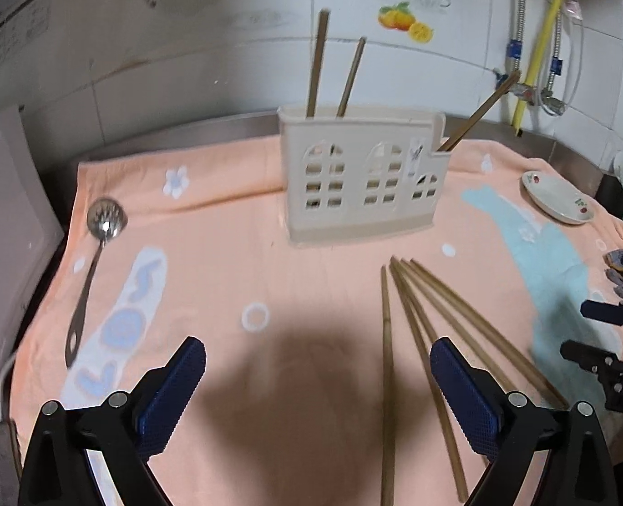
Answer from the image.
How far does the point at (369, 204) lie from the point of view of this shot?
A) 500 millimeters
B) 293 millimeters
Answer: B
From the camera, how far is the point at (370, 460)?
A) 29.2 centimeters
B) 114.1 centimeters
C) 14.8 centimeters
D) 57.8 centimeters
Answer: C
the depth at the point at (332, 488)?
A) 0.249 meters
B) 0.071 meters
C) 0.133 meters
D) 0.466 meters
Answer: C
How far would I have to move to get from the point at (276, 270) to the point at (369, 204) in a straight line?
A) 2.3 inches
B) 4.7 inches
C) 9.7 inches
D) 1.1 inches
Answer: B
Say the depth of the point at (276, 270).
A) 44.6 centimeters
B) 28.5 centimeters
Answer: B
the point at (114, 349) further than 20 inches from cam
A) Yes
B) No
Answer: B
